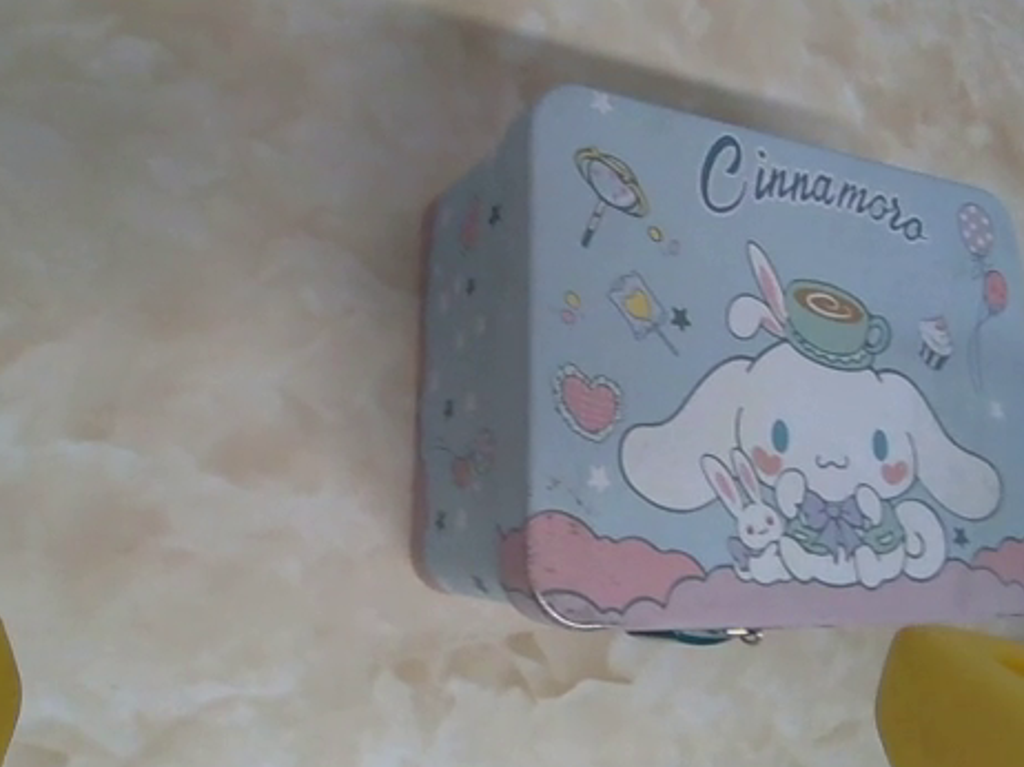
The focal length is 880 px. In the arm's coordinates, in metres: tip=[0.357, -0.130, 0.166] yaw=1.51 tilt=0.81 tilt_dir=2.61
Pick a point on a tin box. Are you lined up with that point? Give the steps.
Tin box: at (745, 384)
Going straight down, the gripper lands at: (199, 603)
Offset right in the image ≈ 0.116 m
Offset up in the image ≈ 0.055 m
Image right, in the arm's axes = (cos(yaw), sin(yaw)) = (cos(1.51), sin(1.51)) = (0.061, 0.998)
Image up, in the arm's axes = (-sin(yaw), cos(yaw)) = (-0.998, 0.061)
Move = offset right × image right + offset up × image up = 0.116 × (0.061, 0.998) + 0.055 × (-0.998, 0.061) = (-0.048, 0.119) m
New position = tip + move = (0.357, -0.130) + (-0.048, 0.119) = (0.309, -0.011) m
Length of the move = √((-0.048)² + 0.119²) = 0.128 m
Lined up (within 0.02 m)? 0.128 ≥ 0.02, so no
